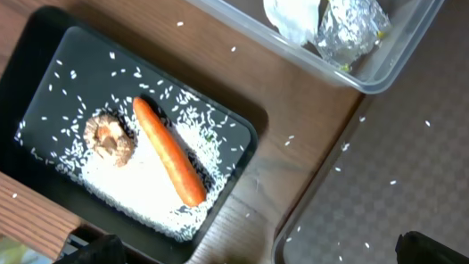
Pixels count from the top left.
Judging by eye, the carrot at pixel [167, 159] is 33cm from the camera.
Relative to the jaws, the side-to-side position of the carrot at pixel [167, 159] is 11cm to the left.
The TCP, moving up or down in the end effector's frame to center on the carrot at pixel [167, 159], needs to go 9cm down.
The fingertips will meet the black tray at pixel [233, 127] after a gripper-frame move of 3cm to the left, 6cm down and 24cm forward.
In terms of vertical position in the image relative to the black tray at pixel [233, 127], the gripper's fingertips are further down.
